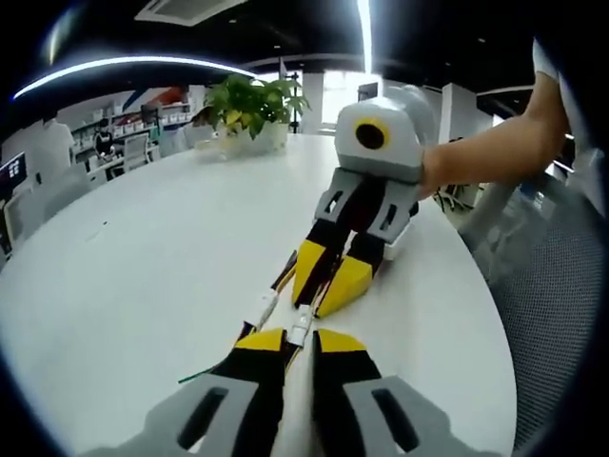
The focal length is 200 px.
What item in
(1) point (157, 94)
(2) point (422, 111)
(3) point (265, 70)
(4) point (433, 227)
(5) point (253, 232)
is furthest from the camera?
(3) point (265, 70)

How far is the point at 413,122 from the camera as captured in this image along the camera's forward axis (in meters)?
0.126

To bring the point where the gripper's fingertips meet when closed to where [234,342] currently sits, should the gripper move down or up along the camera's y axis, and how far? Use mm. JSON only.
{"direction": "down", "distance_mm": 20}

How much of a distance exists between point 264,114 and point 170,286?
61.7cm

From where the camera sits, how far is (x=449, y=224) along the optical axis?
0.278 metres

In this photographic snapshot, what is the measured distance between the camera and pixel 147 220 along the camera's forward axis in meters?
0.254

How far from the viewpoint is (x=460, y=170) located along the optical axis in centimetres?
18.7

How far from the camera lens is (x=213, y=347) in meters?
0.111

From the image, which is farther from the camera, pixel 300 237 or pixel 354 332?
pixel 300 237

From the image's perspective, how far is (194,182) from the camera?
16.01 inches

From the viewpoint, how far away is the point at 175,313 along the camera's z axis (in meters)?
0.128

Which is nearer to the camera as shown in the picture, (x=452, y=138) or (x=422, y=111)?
(x=422, y=111)

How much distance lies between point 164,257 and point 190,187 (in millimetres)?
251

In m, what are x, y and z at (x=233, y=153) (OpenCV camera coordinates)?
(-0.235, -0.284, 0.620)

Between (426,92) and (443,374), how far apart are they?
20.647 ft

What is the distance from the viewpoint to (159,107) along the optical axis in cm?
255.6

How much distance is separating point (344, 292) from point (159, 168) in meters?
0.818

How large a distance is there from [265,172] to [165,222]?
0.273m

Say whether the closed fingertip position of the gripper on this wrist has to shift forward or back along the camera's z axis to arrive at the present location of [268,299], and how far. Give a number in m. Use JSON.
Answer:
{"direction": "forward", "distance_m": 0.021}

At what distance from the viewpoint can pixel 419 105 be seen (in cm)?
12.1

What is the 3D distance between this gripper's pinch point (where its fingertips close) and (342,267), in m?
0.045

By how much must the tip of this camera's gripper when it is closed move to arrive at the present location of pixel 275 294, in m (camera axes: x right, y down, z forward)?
(-0.018, -0.006, 0.025)

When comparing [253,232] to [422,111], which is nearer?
[422,111]

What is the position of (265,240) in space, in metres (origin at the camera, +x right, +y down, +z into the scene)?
(-0.040, 0.004, 0.219)

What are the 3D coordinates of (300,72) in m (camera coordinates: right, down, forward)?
(-0.058, -4.842, 4.484)

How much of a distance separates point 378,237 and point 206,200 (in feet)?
0.938

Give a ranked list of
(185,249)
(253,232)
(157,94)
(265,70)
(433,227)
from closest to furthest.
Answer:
1. (185,249)
2. (253,232)
3. (433,227)
4. (157,94)
5. (265,70)
